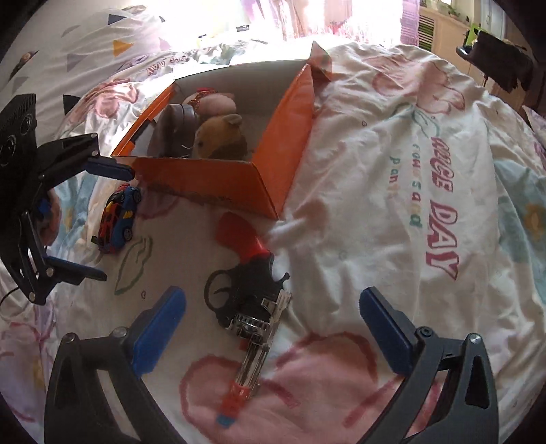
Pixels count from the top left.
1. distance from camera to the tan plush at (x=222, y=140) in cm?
20.2
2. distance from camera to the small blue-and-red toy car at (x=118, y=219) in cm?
24.0
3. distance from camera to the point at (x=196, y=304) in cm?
19.3
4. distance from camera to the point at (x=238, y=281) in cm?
18.2
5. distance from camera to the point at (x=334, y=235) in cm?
19.1
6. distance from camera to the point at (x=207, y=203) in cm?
24.8
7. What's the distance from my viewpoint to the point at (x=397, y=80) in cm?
29.1
